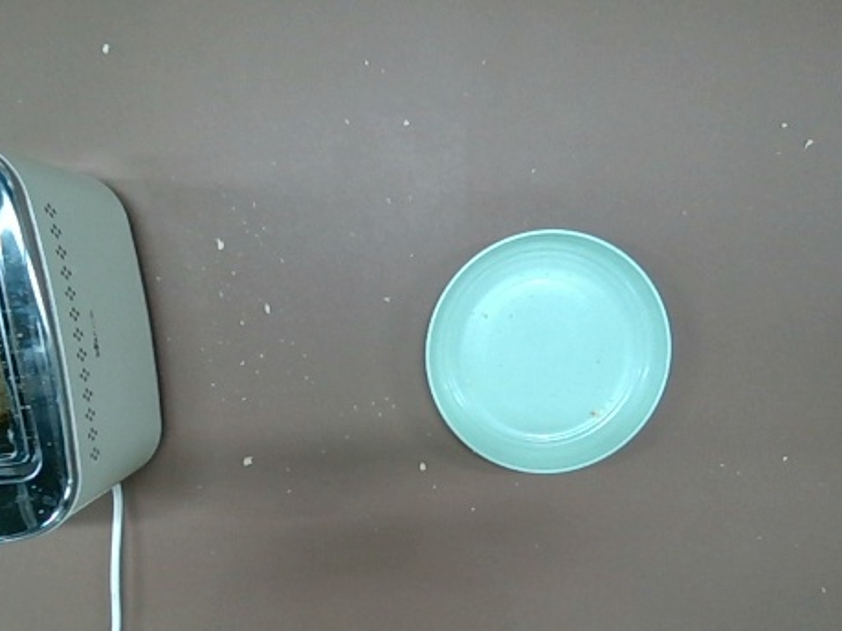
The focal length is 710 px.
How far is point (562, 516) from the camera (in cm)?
62.0
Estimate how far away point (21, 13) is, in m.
0.56
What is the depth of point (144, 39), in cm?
56.3
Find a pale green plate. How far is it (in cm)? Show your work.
Pixel: (551, 353)
Edge pixels: (438, 406), (659, 296)
Size in the image = √((659 - 438)² + (406 - 296)²) = 247 px
Physical size ≈ 19.9 cm
Distance from the camera = focal length · physical size / size in the image = 710 · 19.9 / 247 = 57.2 cm
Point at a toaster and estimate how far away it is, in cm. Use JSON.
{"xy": [87, 343], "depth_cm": 46.5}
